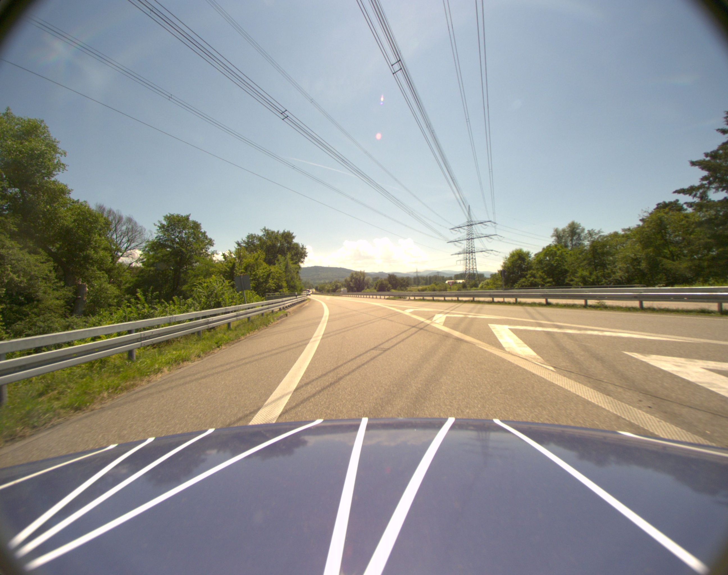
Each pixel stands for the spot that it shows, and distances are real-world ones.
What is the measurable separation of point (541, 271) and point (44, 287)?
7085cm

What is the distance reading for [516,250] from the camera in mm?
55338

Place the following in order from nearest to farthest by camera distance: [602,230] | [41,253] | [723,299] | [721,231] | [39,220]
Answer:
[723,299]
[721,231]
[39,220]
[41,253]
[602,230]

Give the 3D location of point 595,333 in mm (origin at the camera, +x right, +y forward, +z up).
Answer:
(6339, 7038, -1186)

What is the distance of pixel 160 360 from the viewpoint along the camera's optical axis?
6.04m

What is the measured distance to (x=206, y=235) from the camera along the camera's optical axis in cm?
4218

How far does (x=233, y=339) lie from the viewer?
28.6 ft

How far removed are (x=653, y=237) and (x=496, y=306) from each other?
35.3 metres

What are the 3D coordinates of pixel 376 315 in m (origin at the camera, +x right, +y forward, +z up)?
(0.64, 15.12, -1.49)

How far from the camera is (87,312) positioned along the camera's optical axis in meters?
32.2

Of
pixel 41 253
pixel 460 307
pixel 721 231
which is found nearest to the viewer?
pixel 460 307

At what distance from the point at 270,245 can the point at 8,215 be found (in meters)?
29.9

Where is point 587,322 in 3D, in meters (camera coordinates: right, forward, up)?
(7.54, 8.66, -1.10)

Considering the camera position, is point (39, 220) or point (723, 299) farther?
point (39, 220)

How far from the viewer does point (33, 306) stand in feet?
83.2

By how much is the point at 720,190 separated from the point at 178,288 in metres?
65.8

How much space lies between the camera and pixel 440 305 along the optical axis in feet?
66.0

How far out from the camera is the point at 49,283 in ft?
94.6

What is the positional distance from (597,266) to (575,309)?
4125 cm

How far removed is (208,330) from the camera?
25.6 feet

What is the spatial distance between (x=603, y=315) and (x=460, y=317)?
17.2 feet

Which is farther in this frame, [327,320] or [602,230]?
[602,230]
